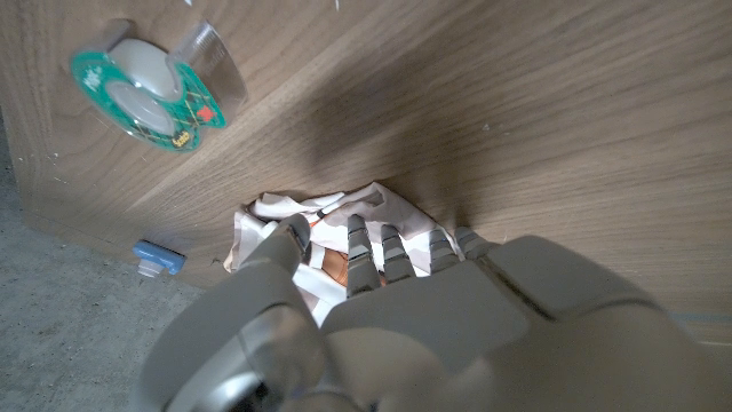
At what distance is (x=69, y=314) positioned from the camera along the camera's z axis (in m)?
0.64

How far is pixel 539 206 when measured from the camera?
162 mm

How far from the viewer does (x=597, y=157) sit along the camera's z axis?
12.4 centimetres

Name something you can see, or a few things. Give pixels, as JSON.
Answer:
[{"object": "crumpled cloth", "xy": [332, 236]}]

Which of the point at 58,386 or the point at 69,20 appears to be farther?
the point at 58,386

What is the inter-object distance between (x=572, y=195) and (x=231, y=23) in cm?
19.3

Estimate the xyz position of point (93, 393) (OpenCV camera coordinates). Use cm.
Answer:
(-68.4, 42.4, 65.2)

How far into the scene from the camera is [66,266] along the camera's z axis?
654 mm

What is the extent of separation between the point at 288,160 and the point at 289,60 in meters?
0.07

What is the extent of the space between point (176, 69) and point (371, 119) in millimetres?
87

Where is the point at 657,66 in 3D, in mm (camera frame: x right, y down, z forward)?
(105, -47, 90)

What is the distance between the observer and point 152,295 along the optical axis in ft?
2.58

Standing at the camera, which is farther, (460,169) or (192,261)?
(192,261)

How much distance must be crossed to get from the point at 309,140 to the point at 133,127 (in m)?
0.10

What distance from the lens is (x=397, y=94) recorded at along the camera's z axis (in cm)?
11.9

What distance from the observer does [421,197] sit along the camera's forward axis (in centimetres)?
17.7

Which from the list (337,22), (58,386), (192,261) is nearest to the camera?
(337,22)

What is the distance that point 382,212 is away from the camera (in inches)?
6.84
